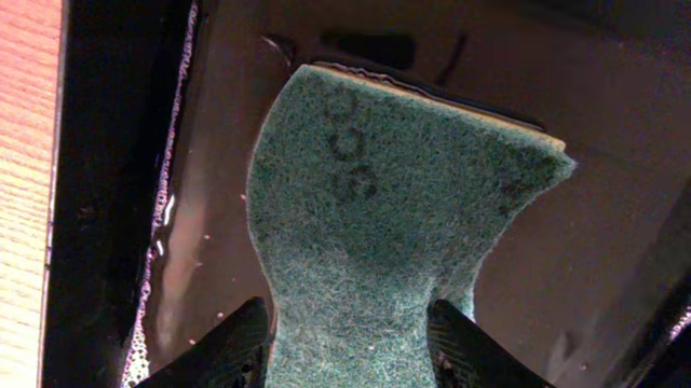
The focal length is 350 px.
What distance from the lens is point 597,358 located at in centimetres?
12.4

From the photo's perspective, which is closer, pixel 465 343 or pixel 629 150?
pixel 465 343

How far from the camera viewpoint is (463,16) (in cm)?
9.3

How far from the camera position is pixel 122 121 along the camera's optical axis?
8.3 centimetres

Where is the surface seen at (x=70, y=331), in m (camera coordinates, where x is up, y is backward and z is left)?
(-0.037, -0.093, 0.074)

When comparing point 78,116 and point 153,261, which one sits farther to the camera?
point 153,261

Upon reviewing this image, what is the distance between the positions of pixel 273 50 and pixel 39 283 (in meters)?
0.12

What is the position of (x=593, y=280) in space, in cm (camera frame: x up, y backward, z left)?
(-2.8, -11.5, -8.1)

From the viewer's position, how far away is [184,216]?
0.367ft

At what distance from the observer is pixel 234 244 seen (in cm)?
11.5

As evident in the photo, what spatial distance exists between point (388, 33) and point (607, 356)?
133 millimetres

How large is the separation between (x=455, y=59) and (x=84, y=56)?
0.283ft

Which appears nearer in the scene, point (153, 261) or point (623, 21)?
point (623, 21)

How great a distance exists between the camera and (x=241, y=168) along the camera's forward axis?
4.24 inches

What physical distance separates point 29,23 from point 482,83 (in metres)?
0.13

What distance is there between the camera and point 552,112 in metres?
0.10

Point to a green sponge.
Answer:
(378, 205)

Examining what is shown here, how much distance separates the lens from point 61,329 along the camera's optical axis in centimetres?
8.9
